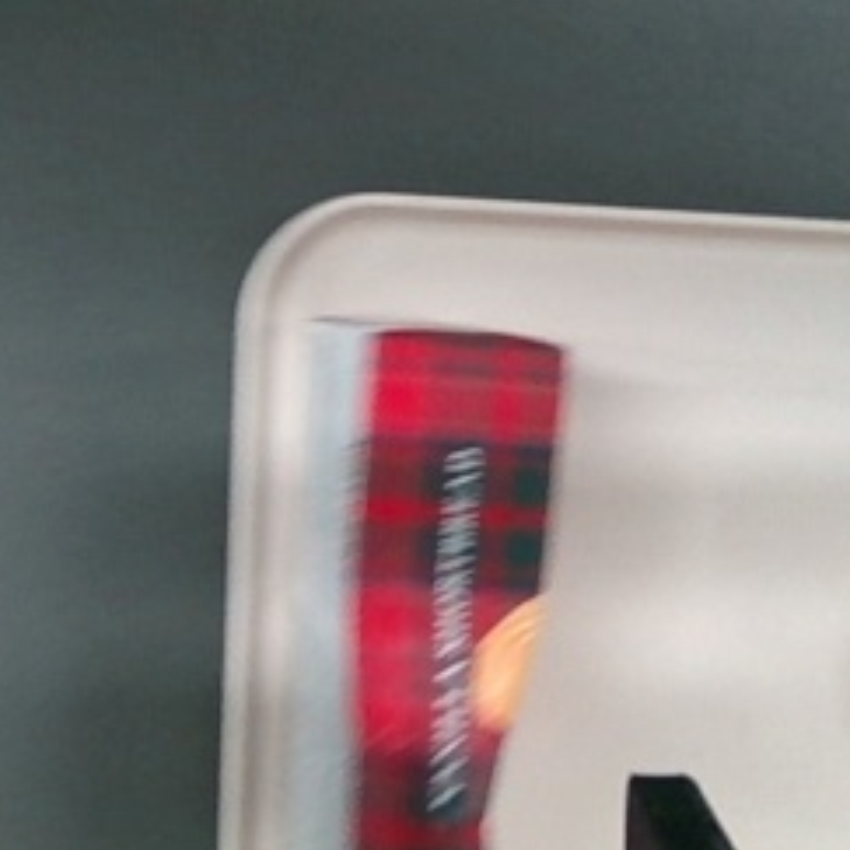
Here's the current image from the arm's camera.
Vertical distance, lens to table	0.357 m.
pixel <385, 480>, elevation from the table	0.107 m.
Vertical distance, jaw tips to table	0.194 m.
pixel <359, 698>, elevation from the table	0.101 m.
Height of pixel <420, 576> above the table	0.108 m.
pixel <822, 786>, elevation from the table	0.000 m.
